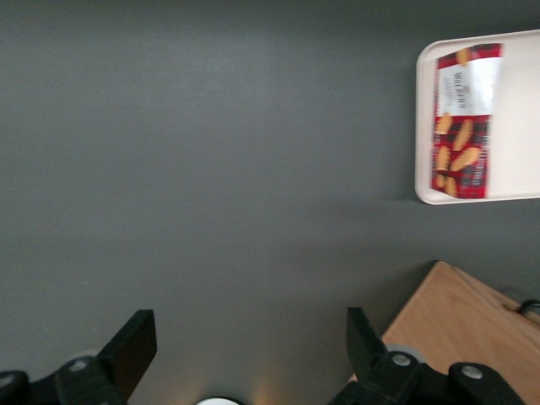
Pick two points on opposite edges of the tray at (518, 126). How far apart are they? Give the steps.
Real size ≈ 26.0 cm
Edges: (477, 37), (477, 202)
Apparent size = 202 − 37 = 165 px
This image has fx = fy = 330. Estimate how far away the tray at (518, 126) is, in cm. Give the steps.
Depth = focal length × real size ÷ apparent size = 330 × 26.0 ÷ 165 = 52.0 cm
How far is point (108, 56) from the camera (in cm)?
56.9
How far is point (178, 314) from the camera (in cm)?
68.5
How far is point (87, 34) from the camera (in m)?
0.562
